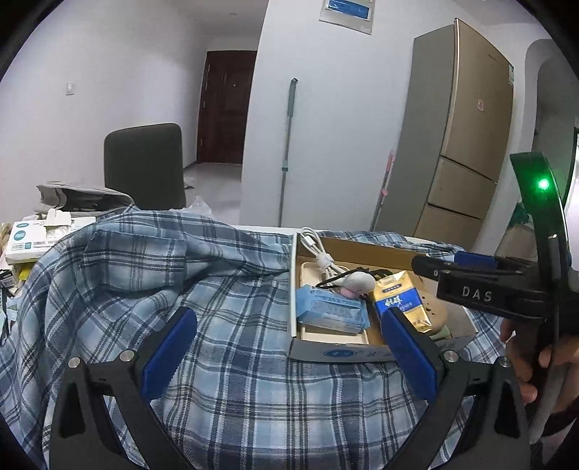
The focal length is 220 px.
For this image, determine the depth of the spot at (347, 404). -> 0.16 m.
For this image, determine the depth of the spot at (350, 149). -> 1.25 m.
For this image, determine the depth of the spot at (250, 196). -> 1.38 m.
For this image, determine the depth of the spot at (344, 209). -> 1.45 m.
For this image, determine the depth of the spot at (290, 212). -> 1.44 m.
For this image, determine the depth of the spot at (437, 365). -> 0.06 m.
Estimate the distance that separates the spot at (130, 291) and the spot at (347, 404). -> 0.24 m.
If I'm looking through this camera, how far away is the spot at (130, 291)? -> 0.19 m.
